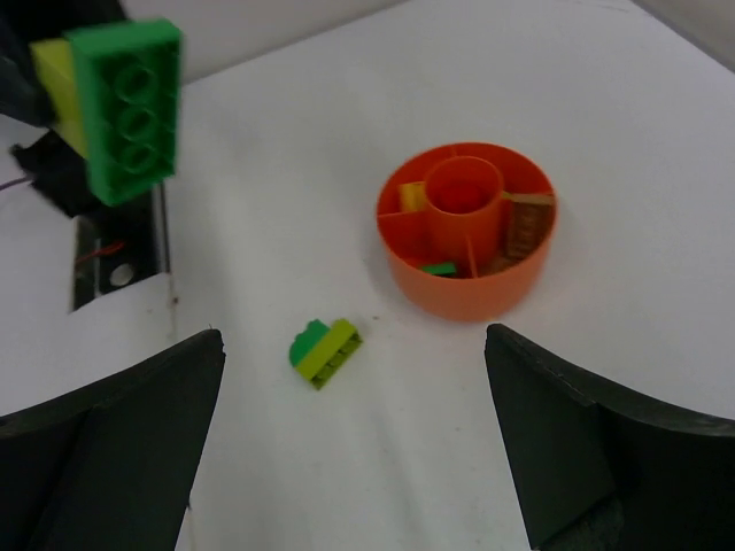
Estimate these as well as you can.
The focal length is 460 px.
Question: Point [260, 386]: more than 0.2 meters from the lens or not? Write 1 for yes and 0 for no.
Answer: 1

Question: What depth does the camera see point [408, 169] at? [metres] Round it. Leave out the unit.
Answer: 0.42

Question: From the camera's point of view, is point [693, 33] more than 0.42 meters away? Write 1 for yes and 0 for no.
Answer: 1

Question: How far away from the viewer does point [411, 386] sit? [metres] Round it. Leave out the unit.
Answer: 0.40

